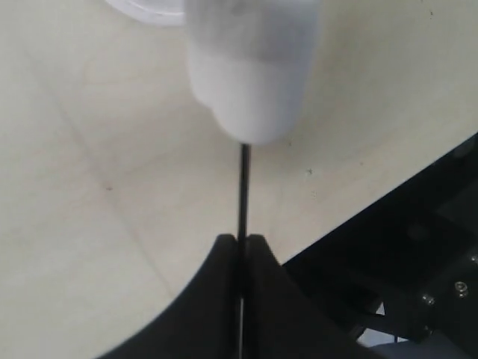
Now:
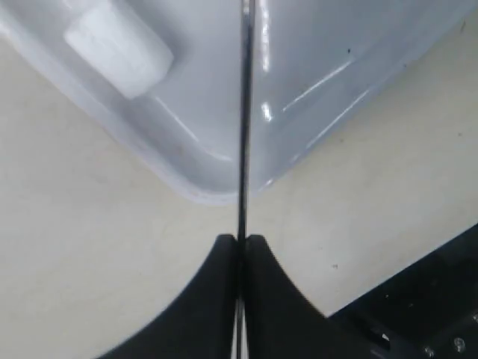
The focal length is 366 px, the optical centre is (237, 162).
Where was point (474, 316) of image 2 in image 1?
[473, 257]
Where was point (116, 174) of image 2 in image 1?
out of view
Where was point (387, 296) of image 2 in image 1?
[374, 249]
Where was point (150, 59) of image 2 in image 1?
out of view
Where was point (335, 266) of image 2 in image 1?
[309, 171]
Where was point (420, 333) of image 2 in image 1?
[416, 280]
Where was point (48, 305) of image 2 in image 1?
out of view
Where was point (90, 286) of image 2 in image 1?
out of view
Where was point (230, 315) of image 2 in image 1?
on the gripper
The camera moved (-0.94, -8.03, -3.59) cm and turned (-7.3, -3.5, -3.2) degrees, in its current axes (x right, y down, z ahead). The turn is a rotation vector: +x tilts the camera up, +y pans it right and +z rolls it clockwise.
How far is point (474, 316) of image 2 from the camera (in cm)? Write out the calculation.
In image 1: (473, 257)
Lens distortion: small
With the camera's turn undone = (473, 257) rotated by (7.3, 3.5, 3.2) degrees = (494, 225)
Disparity in y = 225 - 316 = -91 px
Pixels from centre = 225 - 162 = 63 px
Depth = (focal length · move down - pixels from centre · move ahead) / disparity = (366 · (-8.03) - 63 · (-3.59)) / (-91) = (-2938.98 - (-226.17)) / (-91) = -2712.81 / (-91) = 29.8 cm
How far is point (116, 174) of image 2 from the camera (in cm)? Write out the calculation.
In image 1: out of view, so can't triangulate
Depth ≈ 14.1 cm
